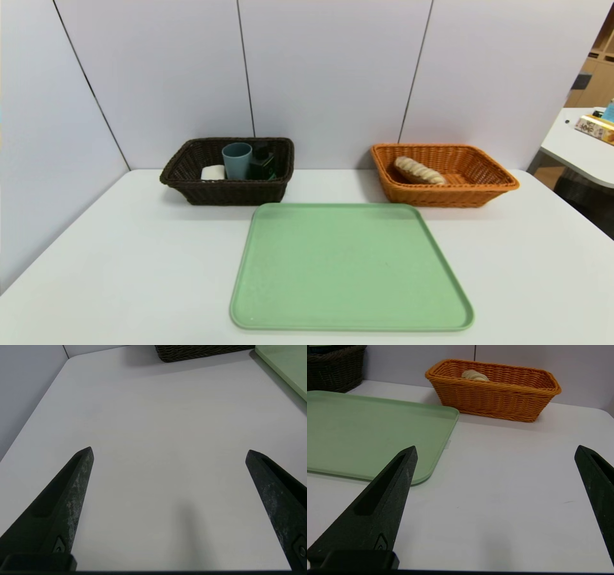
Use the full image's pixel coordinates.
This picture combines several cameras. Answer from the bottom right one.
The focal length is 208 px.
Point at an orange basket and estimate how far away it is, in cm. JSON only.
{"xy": [495, 395], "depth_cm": 44.1}
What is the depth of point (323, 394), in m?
0.50
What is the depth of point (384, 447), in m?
0.35
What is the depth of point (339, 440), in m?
0.36
